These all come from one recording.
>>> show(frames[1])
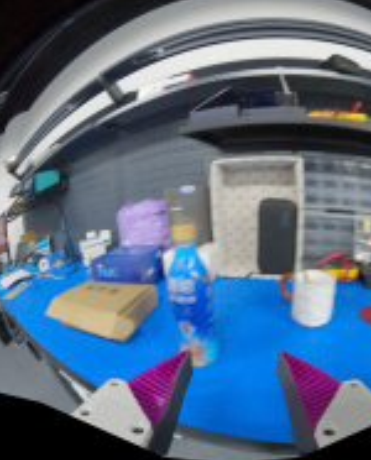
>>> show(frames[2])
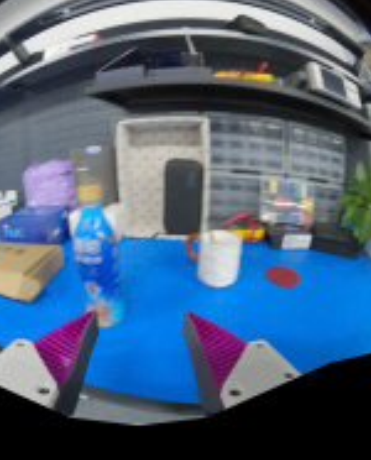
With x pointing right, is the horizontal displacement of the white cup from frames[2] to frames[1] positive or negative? Positive.
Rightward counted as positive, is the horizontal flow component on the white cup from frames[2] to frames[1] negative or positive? Positive.
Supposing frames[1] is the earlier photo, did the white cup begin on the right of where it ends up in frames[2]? Yes.
